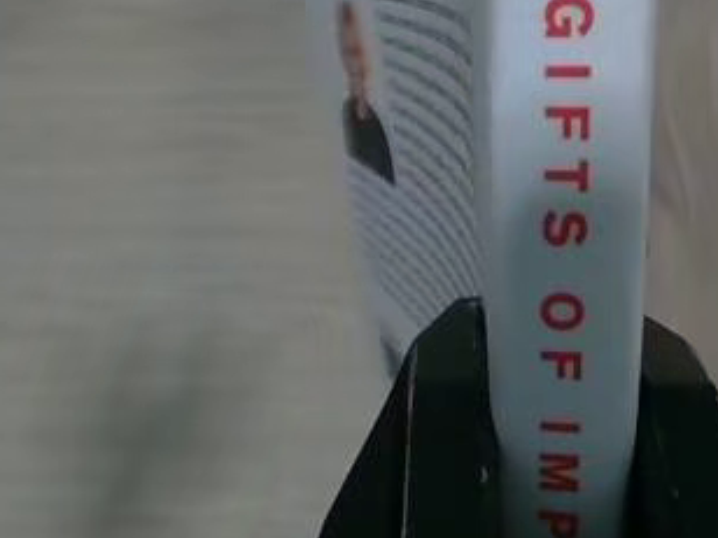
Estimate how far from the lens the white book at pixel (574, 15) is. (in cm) Its depth is about 6.4 centimeters.
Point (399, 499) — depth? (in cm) 7.2 centimeters.
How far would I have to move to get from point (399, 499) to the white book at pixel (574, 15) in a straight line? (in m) Somewhere around 0.038 meters.
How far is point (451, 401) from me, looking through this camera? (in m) 0.078 meters or so.
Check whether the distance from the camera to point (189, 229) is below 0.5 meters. no
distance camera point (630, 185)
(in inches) Depth: 2.6 inches.
